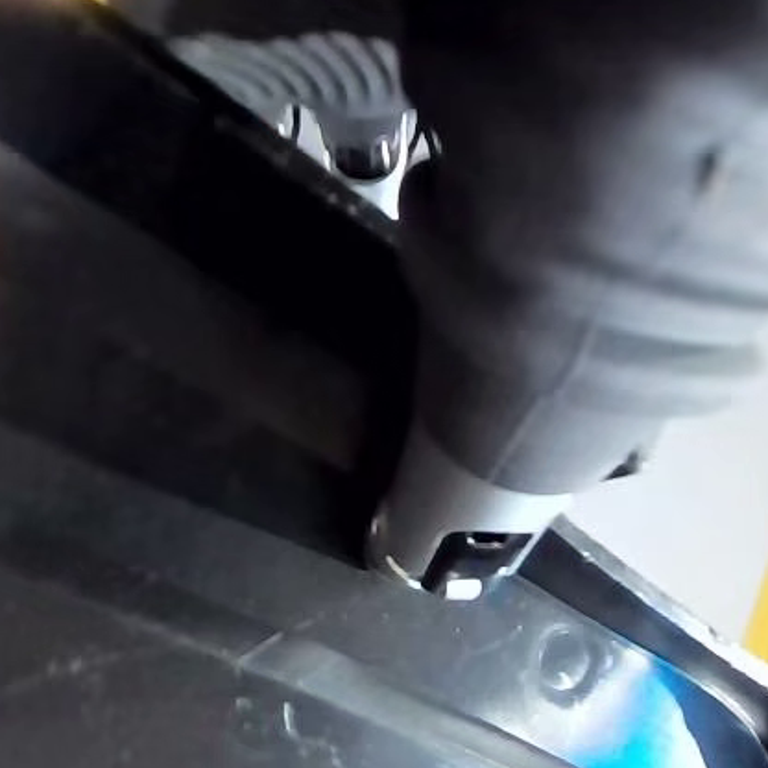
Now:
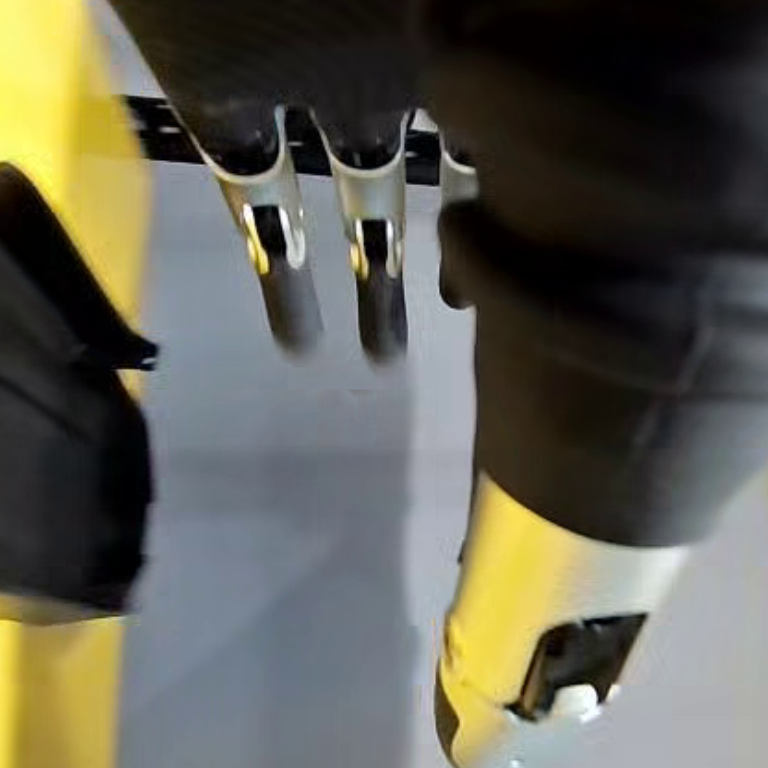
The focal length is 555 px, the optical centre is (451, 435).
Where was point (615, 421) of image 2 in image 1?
on the gripper
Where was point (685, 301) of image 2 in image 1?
on the gripper
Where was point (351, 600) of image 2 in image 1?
hidden
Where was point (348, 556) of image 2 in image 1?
hidden
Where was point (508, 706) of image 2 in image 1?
moved
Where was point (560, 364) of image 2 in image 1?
on the gripper
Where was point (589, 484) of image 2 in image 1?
on the gripper
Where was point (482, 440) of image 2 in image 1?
on the gripper
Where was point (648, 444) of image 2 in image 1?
on the gripper
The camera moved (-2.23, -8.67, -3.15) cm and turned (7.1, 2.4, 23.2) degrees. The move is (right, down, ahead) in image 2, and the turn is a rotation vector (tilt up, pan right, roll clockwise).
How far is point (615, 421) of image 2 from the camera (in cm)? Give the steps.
Same point in image 1: it moves with the camera, so can't triangulate
Depth by eye ~ 7.4 cm
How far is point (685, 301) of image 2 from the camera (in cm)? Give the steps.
Same point in image 1: it moves with the camera, so can't triangulate
Depth by eye ~ 6.1 cm
